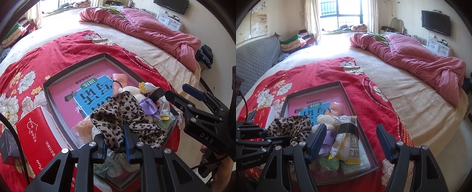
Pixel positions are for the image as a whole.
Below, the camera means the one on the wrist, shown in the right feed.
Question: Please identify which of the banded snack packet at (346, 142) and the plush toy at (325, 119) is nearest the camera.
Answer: the banded snack packet

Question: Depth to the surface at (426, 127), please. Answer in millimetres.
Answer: 198mm

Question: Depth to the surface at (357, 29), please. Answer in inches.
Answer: 87.9in

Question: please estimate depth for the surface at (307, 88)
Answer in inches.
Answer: 12.2in

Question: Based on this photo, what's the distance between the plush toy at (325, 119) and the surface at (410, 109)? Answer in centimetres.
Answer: 25.6cm

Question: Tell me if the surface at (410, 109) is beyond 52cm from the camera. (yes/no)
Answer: no

